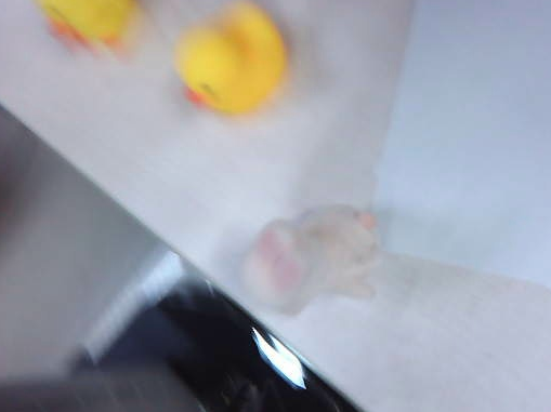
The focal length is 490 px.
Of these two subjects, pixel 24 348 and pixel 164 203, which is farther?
pixel 24 348

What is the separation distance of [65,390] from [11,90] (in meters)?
0.492

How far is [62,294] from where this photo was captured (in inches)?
47.05

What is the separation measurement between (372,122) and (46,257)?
3.899 feet

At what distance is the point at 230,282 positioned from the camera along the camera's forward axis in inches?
8.62

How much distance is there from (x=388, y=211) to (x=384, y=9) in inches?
3.79

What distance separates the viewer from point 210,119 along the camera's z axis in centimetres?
23.8

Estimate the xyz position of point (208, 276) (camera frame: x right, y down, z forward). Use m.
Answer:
(-0.030, 0.031, 0.222)

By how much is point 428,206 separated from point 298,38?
10.2 cm

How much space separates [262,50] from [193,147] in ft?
0.189

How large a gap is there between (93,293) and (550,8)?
1136mm

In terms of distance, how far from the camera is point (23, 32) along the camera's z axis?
0.920ft

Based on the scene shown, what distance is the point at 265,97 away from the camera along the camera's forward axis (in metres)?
0.221

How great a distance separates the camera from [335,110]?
8.74 inches

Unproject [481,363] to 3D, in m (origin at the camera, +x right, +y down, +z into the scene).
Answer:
(0.079, 0.061, 0.186)

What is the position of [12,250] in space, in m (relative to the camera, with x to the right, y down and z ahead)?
(-0.647, 0.109, 1.267)

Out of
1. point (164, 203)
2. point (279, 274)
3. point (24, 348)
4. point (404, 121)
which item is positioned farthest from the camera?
point (24, 348)

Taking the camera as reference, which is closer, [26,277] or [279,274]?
[279,274]

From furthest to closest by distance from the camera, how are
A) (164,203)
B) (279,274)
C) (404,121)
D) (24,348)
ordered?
1. (24,348)
2. (164,203)
3. (404,121)
4. (279,274)

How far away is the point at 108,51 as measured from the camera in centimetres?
26.2

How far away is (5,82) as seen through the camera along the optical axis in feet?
0.906

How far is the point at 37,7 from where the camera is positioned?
11.10 inches

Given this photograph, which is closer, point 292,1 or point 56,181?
point 292,1
